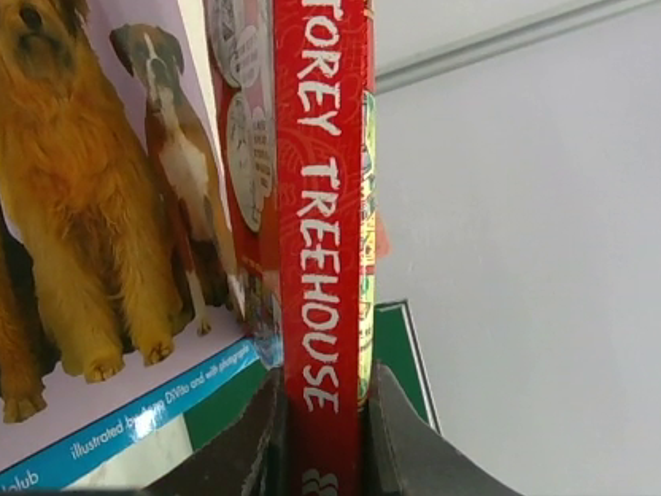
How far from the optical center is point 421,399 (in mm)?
683

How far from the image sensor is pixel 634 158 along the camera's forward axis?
0.785 metres

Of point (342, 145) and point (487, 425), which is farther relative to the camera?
point (487, 425)

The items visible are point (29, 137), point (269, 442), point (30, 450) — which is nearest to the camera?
point (269, 442)

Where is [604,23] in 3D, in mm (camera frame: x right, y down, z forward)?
(340, -278, 786)

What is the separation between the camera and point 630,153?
0.787 meters

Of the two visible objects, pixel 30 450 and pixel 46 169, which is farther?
pixel 46 169

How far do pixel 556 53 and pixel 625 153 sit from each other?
6.07 inches

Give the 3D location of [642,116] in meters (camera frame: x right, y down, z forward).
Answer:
(0.388, -0.162, 0.779)

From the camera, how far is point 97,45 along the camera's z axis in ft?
0.712

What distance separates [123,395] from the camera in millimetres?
188

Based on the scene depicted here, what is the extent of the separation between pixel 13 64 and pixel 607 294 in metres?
0.778

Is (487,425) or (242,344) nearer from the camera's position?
(242,344)

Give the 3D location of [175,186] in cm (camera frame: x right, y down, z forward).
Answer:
(-5.9, -2.3, 23.9)

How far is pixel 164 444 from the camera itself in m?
0.740

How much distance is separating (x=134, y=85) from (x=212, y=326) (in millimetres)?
94

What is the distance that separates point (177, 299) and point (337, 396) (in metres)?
0.125

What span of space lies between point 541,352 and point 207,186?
689mm

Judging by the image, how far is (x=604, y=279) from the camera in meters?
0.806

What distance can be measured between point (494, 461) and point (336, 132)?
2.831 feet

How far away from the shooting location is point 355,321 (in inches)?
4.31

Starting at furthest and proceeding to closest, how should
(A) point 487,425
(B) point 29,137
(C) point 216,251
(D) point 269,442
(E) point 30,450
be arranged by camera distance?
(A) point 487,425 > (C) point 216,251 > (B) point 29,137 > (E) point 30,450 > (D) point 269,442

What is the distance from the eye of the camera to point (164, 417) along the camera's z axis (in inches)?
8.00
